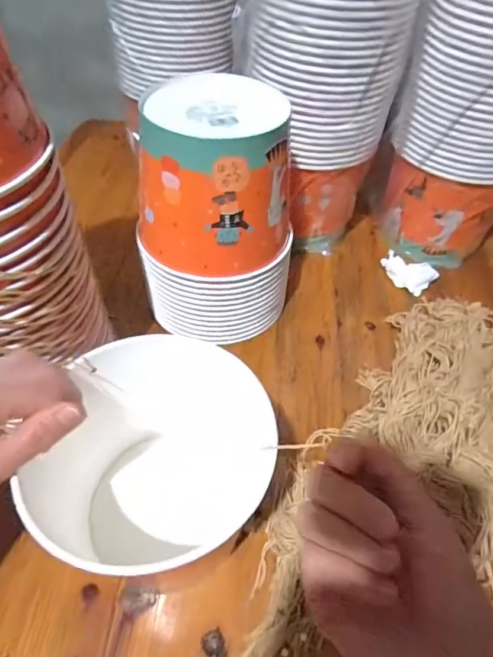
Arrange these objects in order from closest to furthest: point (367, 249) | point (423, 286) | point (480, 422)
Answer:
1. point (480, 422)
2. point (423, 286)
3. point (367, 249)

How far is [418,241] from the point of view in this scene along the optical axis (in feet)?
1.956

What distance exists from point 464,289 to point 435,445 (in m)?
0.296

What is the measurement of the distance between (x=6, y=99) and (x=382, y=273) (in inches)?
18.67

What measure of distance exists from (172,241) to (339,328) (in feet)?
0.752

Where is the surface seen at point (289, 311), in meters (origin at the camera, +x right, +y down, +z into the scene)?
(0.052, -0.021, 0.557)

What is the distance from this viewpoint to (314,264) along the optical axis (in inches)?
24.17

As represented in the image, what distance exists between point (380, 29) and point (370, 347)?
31.5 cm

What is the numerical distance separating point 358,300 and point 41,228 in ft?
1.252

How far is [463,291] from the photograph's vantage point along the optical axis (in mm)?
596

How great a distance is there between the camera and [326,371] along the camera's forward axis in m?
0.504

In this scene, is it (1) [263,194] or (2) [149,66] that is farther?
(2) [149,66]

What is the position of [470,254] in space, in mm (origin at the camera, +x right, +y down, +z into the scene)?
(307, -101, 632)

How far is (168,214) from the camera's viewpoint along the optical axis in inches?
16.31

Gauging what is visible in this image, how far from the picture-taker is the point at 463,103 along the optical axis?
47.0 centimetres

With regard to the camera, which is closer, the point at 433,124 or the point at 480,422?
the point at 480,422

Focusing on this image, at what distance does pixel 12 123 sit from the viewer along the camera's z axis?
0.281 meters

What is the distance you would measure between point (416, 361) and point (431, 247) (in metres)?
0.211

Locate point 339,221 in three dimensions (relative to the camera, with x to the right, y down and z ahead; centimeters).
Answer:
(12.4, -14.3, 61.0)

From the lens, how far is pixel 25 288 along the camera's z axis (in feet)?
1.089

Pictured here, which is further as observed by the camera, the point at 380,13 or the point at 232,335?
the point at 232,335

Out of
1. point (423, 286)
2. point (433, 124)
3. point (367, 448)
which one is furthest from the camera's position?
point (423, 286)

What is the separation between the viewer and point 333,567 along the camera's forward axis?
0.210m
